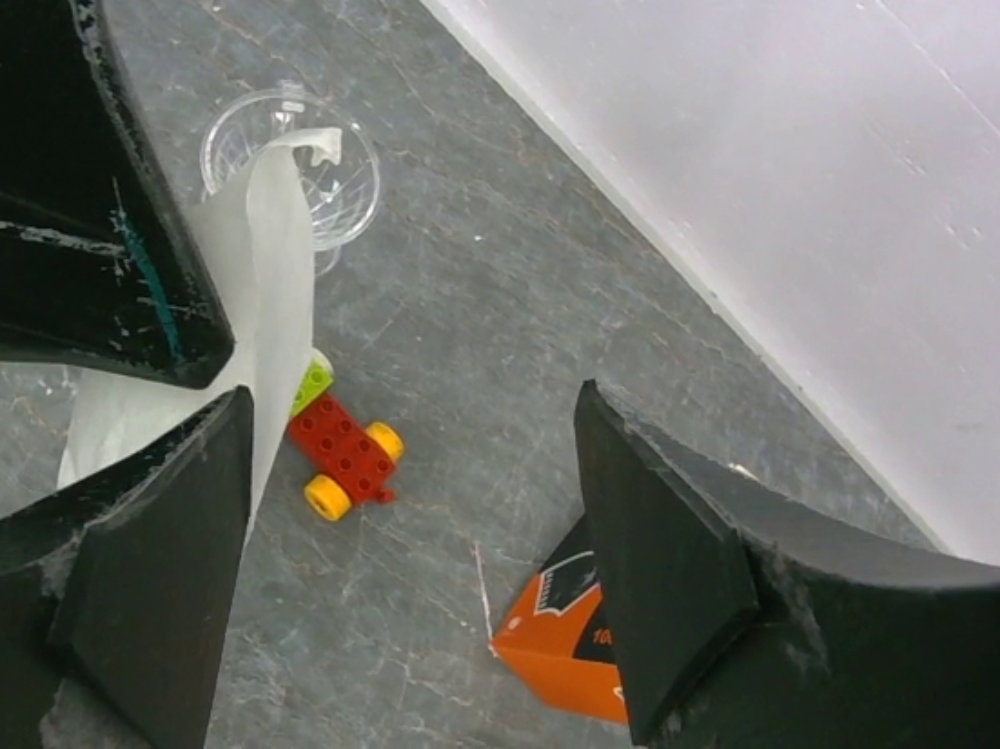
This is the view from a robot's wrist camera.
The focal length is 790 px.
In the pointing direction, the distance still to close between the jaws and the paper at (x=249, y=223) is 1.9 centimeters.
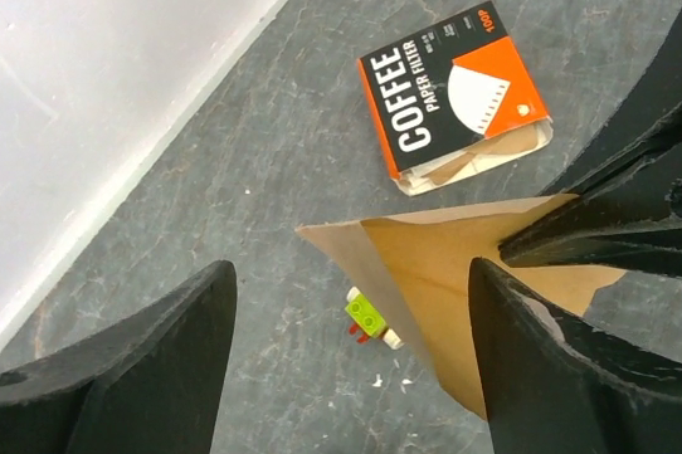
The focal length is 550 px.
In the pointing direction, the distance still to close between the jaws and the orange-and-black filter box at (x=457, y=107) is 27.7 centimeters.
